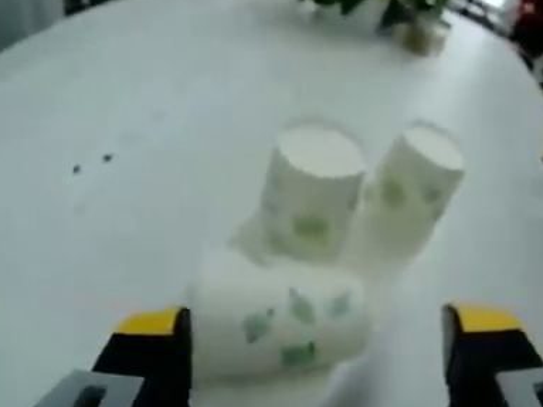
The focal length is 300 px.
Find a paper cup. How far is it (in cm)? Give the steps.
Position in the image: (311, 194)
Opposite edges: (267, 179), (356, 202)
Size in the image = √((356 - 267)² + (202 - 179)²) = 92 px
Physical size ≈ 5.1 cm
Distance from the camera = focal length × physical size / size in the image = 300 × 5.1 / 92 = 16.6 cm
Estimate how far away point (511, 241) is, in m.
0.257
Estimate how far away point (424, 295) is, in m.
0.203
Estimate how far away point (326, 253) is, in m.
0.192
